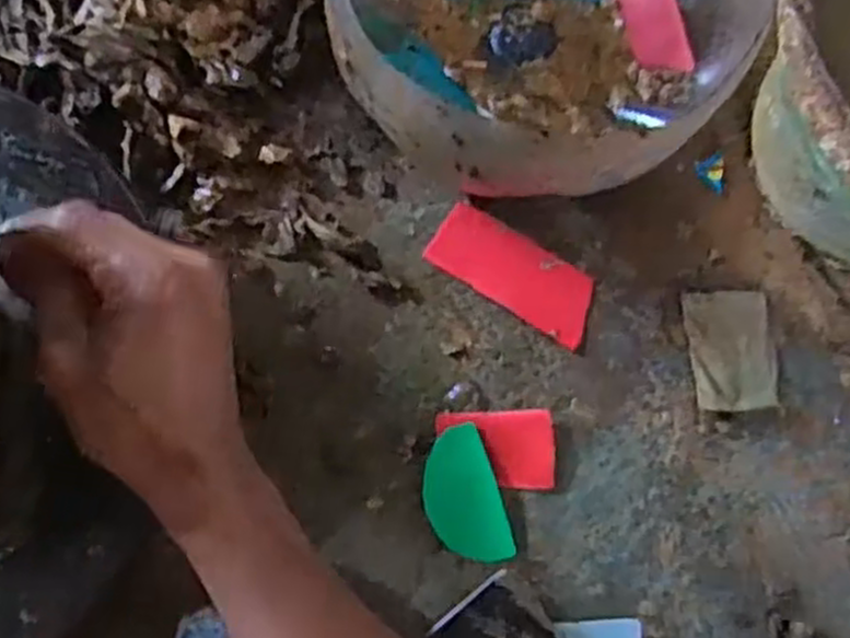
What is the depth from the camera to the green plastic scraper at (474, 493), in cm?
53.8
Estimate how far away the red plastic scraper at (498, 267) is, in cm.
56.7
